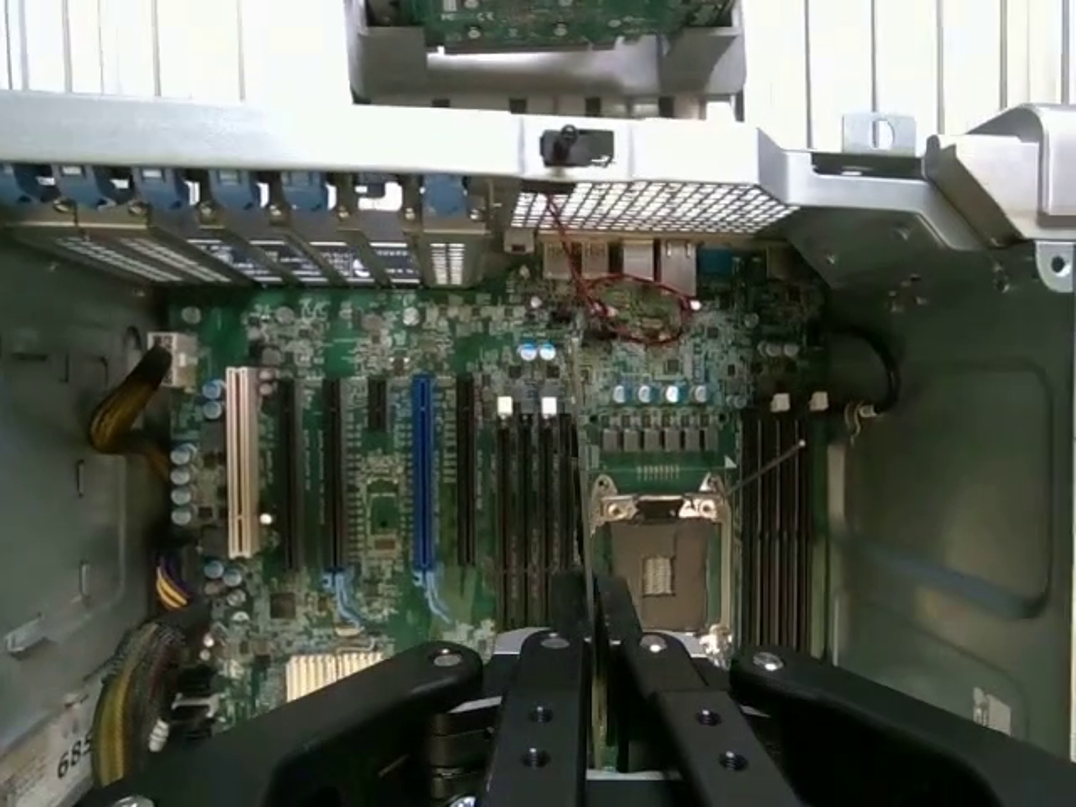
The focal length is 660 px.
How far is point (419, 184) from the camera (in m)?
0.208
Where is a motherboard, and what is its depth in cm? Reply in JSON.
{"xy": [397, 458], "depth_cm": 32.1}
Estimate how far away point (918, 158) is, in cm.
20.5
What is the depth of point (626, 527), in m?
0.333
